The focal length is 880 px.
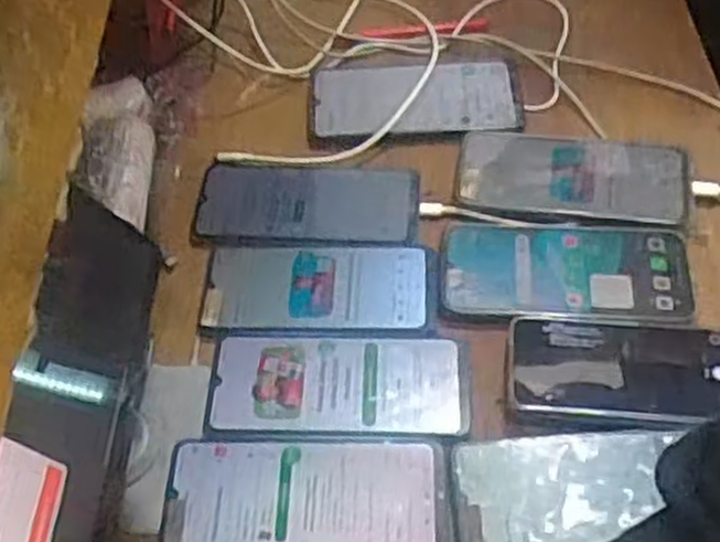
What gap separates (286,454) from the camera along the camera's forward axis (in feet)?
1.748

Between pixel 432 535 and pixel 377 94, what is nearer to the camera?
pixel 432 535

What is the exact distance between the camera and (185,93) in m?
0.719

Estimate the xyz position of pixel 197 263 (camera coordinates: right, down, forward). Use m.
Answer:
(-0.118, -0.006, 0.635)

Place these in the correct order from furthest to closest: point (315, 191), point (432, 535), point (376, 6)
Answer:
point (376, 6)
point (315, 191)
point (432, 535)

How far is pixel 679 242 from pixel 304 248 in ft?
0.875

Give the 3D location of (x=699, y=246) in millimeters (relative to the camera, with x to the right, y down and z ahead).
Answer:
(240, -17, 621)

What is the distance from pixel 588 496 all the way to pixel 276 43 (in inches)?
18.72

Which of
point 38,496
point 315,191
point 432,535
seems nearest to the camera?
point 38,496

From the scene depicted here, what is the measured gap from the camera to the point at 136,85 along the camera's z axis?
0.700 m

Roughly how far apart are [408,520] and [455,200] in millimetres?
255

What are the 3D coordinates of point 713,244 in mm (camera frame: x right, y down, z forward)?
(251, -19, 622)

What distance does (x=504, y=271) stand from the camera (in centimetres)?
61.1

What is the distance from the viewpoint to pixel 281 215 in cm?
65.2

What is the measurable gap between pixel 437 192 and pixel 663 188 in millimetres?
166

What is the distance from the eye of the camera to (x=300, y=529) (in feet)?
1.658

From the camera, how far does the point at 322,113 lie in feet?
2.344

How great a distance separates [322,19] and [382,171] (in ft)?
0.629

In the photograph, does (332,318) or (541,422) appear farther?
(332,318)

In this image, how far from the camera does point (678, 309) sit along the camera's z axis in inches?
23.11

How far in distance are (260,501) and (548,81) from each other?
42.2 centimetres

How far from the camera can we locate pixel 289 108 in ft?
2.384
